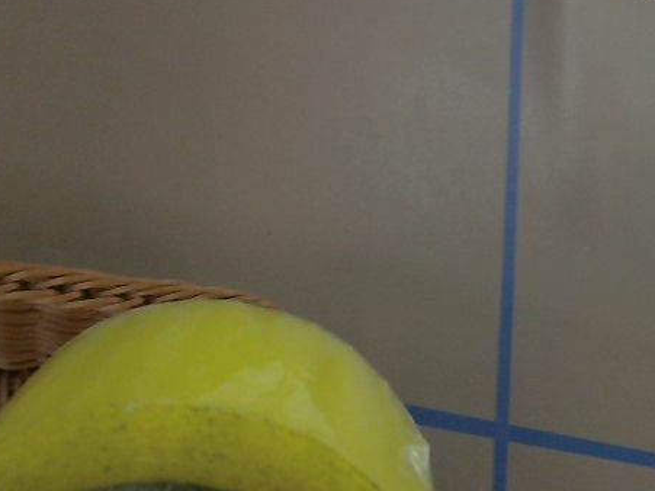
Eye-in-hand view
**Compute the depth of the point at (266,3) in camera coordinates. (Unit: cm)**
roughly 41cm

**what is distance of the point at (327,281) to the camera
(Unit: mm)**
roughly 381mm

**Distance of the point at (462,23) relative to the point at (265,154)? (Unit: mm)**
roughly 192mm

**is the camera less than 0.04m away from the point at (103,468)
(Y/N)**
N

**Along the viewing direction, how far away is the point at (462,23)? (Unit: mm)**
roughly 474mm

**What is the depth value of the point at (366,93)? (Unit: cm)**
roughly 42cm

